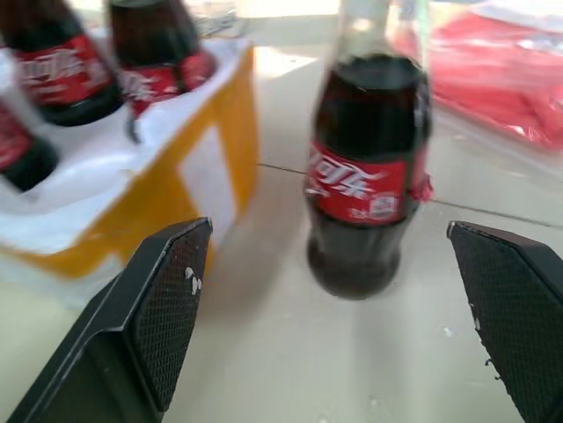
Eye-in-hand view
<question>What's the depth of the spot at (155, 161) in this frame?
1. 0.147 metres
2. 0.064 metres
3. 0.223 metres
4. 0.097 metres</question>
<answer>1. 0.147 metres</answer>
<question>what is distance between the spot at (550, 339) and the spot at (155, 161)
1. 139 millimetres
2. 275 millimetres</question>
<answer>1. 139 millimetres</answer>
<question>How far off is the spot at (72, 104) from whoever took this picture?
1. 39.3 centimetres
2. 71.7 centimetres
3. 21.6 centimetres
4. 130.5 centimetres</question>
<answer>3. 21.6 centimetres</answer>
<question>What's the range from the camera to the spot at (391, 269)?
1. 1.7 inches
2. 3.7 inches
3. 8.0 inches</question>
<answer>3. 8.0 inches</answer>
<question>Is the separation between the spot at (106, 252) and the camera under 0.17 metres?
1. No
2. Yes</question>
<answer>2. Yes</answer>
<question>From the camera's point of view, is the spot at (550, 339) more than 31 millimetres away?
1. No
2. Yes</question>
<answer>2. Yes</answer>
